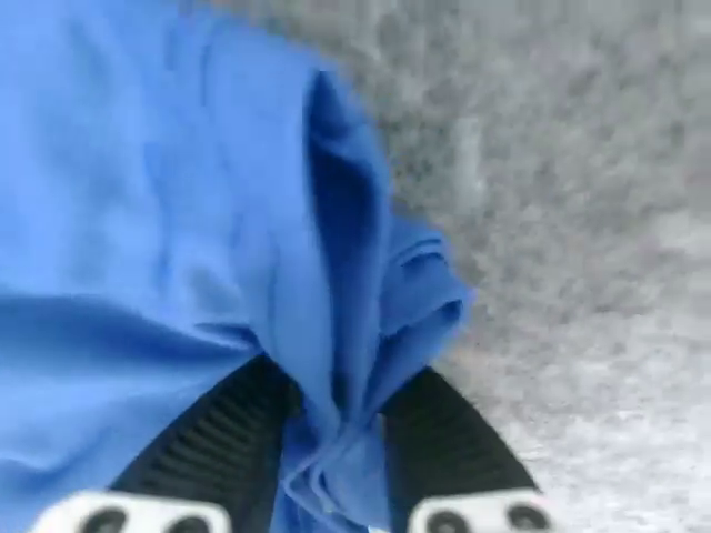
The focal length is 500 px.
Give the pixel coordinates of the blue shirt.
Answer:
[143, 222]

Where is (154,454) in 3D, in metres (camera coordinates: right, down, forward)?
(-0.034, 0.033, 0.087)

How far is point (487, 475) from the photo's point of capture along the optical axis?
0.086m

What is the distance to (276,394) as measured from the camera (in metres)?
0.110

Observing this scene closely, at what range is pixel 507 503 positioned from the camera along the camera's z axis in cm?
7.5

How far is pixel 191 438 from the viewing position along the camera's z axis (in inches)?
3.64

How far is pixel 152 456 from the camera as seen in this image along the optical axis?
0.284 ft

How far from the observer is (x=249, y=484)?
0.086m

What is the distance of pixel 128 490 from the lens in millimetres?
79

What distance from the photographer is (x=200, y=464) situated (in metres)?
0.087

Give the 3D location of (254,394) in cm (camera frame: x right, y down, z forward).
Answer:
(-2.0, 2.8, 10.7)
